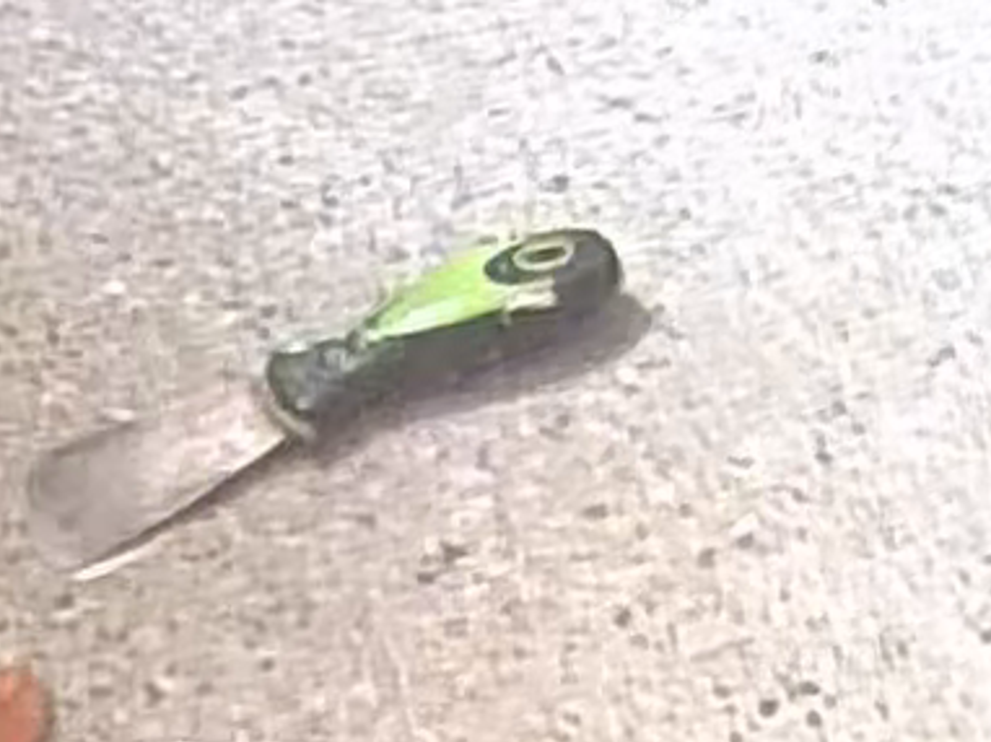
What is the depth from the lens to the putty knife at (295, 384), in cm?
53.3
